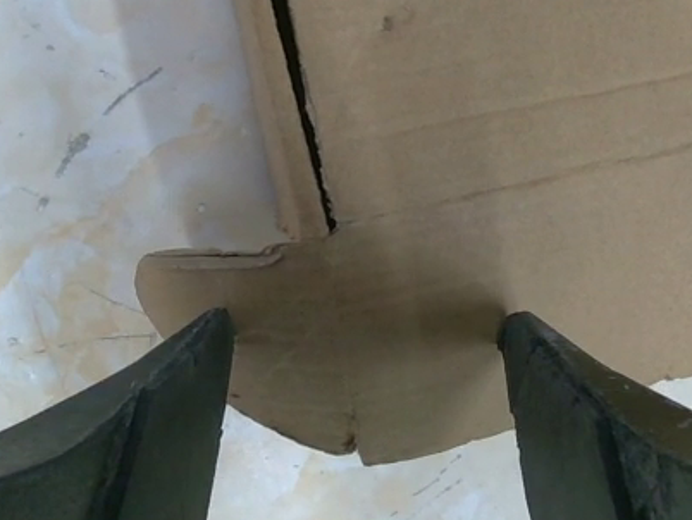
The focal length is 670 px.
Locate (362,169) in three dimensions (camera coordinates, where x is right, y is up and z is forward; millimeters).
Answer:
(3, 18, 135)

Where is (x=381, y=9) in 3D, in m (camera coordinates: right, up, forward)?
(0.007, 0.050, 0.132)

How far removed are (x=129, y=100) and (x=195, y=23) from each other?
0.091 ft

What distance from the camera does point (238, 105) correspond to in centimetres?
18.9

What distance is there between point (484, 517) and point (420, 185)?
13.7 centimetres

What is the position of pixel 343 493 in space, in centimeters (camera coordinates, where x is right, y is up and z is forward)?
(-0.1, -7.3, 21.3)

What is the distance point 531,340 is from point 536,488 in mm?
27

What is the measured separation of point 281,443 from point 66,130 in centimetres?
10.9

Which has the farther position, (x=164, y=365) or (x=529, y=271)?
(x=529, y=271)

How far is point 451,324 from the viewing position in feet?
0.484

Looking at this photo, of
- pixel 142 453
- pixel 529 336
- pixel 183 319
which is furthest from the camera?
pixel 183 319

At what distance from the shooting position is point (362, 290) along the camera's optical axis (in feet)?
0.463

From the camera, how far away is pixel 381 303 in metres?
0.143

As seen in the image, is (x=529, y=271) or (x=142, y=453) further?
(x=529, y=271)

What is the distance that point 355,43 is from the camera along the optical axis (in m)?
0.132

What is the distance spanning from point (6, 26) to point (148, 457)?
13.1cm

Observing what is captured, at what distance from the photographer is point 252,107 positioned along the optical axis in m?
0.190

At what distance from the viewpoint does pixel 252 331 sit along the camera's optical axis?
152 millimetres

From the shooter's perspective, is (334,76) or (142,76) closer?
(334,76)

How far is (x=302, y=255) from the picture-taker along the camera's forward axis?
0.450 ft

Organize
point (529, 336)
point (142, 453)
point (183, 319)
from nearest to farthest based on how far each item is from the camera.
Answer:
point (142, 453) < point (529, 336) < point (183, 319)

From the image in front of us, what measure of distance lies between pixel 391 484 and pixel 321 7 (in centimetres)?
15.0

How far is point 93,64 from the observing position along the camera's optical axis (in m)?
0.180
